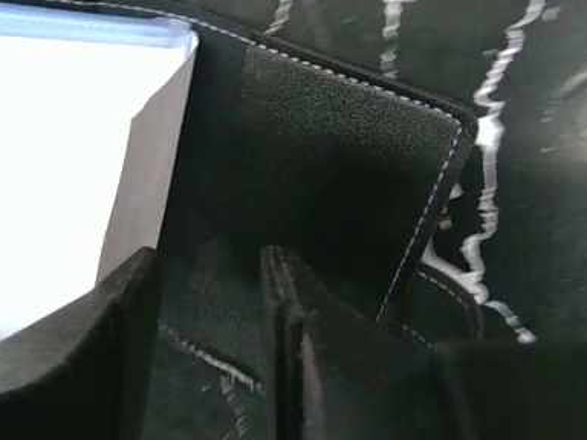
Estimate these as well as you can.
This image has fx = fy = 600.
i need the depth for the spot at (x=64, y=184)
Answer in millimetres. Close to 135 millimetres.
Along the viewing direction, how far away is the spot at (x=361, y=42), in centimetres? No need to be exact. About 14 centimetres from the camera.
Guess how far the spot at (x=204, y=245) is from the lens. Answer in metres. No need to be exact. Approximately 0.17 metres.
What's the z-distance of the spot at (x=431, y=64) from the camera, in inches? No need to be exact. Around 5 inches.
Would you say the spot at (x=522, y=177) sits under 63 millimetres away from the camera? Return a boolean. False
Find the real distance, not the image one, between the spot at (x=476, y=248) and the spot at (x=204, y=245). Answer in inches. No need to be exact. Just about 3 inches.
